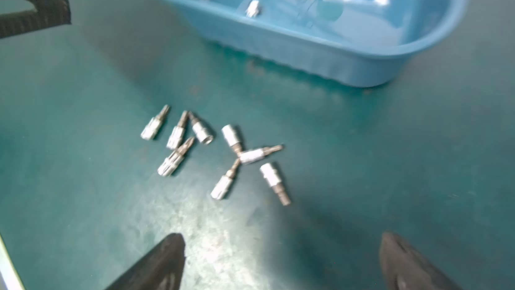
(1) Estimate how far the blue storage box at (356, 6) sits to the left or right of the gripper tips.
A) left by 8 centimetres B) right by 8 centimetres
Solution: B
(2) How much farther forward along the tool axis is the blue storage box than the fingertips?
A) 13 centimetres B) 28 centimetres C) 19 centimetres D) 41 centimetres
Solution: C
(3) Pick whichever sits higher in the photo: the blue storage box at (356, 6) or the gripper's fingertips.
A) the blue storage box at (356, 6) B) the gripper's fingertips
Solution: A
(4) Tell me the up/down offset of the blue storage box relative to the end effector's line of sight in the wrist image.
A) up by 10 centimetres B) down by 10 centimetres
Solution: A
